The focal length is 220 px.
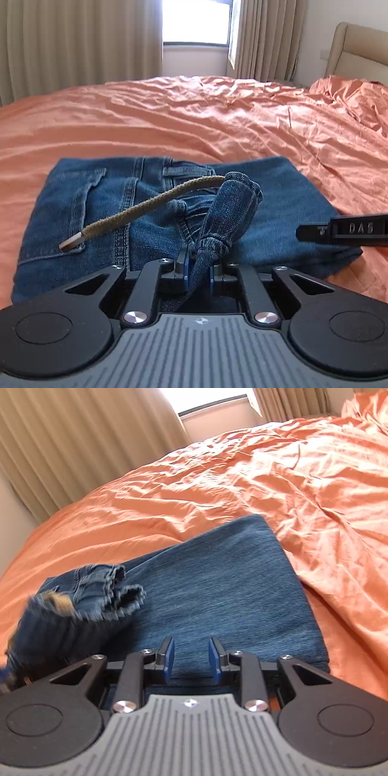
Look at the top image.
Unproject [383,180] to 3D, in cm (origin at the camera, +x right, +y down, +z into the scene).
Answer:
(45.6, -3.6, 39.4)

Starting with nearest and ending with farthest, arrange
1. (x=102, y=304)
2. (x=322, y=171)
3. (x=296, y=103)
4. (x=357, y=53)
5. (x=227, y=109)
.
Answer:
(x=102, y=304) → (x=322, y=171) → (x=227, y=109) → (x=296, y=103) → (x=357, y=53)

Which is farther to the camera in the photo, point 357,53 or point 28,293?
point 357,53

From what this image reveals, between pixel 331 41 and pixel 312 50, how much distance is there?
0.883ft

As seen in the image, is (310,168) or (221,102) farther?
(221,102)

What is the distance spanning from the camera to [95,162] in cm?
27.1

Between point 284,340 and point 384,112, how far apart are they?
1.144 m

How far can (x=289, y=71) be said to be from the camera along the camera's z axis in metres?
1.758

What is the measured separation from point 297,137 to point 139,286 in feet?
1.748

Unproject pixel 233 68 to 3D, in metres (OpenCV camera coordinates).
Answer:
(0.309, -1.007, 1.575)

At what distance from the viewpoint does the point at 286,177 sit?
35.2cm

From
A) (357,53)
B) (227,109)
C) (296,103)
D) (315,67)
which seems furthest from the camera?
(315,67)

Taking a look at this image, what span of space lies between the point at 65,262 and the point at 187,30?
6.373 feet

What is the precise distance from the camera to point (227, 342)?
4.9 cm

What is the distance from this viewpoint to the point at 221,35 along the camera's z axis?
5.238 ft

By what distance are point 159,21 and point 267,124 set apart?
50.56 inches

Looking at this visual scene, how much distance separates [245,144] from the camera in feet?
1.449

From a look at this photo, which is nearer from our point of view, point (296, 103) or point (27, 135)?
point (27, 135)

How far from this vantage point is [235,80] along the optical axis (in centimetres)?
100.7

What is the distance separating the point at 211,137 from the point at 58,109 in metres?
0.552

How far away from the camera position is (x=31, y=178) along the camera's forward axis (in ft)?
1.060

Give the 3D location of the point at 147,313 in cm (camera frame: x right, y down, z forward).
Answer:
(-1.5, 3.7, 6.1)

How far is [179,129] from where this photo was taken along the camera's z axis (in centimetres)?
48.8
